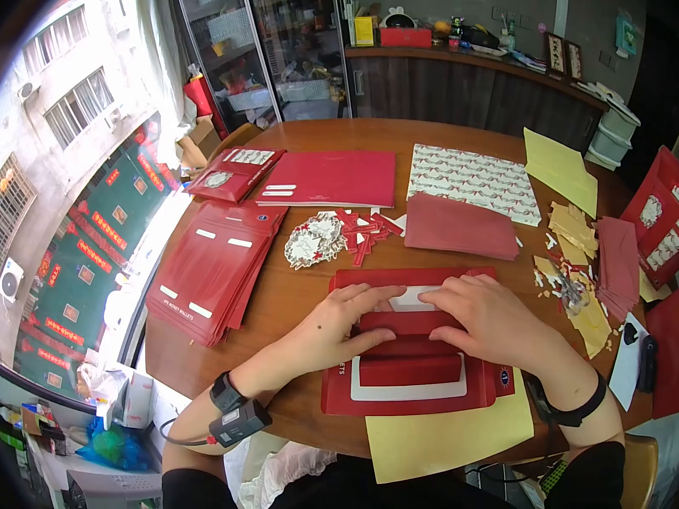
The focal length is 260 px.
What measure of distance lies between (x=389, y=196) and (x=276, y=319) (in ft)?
0.932

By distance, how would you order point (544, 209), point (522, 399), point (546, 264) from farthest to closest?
1. point (544, 209)
2. point (546, 264)
3. point (522, 399)

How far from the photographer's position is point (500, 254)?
349 millimetres

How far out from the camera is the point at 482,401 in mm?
251

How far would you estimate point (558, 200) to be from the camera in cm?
39.8

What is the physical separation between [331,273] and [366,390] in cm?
17.8

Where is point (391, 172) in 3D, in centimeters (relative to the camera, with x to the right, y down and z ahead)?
(10.0, -16.3, 49.0)

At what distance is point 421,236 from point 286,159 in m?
0.351

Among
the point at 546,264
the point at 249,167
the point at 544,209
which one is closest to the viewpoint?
the point at 546,264

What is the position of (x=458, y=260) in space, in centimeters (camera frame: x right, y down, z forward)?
(18.2, 0.8, 36.9)

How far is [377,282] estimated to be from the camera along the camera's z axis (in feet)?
1.208

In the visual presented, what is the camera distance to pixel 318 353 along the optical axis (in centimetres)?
26.6

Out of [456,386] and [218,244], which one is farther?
[218,244]

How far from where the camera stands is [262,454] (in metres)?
0.463

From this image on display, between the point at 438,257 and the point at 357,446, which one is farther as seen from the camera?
the point at 438,257

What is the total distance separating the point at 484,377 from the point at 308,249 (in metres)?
0.319

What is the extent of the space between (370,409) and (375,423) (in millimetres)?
19

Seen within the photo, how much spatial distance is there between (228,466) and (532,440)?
3.850 feet

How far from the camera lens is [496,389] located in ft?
0.821

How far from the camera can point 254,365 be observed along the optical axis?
26.4cm

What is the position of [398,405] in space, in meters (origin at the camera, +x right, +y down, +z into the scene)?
(0.070, 0.182, 0.270)

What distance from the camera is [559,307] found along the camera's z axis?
29.3 cm
